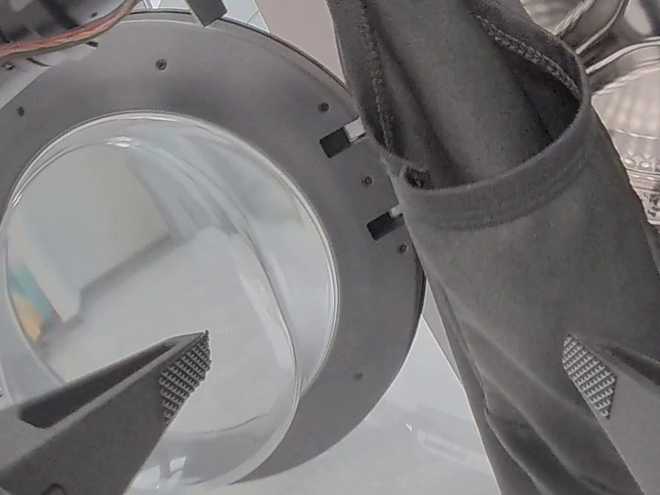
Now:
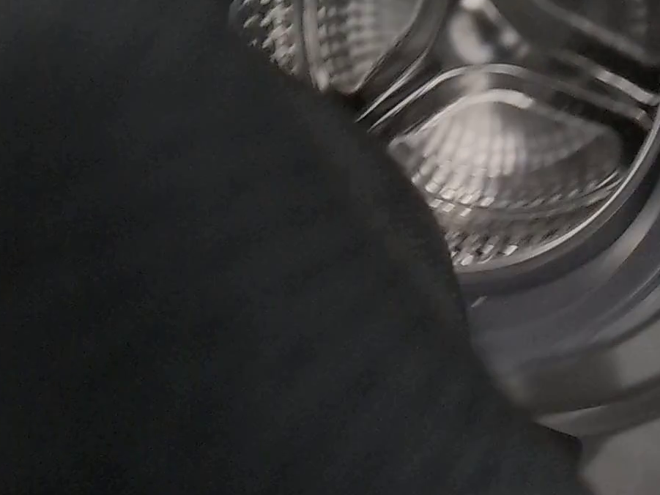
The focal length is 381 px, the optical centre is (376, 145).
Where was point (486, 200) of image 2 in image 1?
[655, 166]
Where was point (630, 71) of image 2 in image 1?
out of view
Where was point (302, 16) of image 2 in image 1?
out of view
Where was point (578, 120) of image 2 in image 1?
out of view
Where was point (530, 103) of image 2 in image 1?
out of view
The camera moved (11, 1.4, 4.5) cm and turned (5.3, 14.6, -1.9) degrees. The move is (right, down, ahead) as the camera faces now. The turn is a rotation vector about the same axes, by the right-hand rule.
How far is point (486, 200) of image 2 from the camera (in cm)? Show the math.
Match in image 1: (655, 166)
Lens distortion: too large to triangulate
Estimated depth ≈ 47.1 cm
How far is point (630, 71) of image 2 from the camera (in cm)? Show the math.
Match in image 1: out of view, so can't triangulate
Estimated depth ≈ 35.7 cm
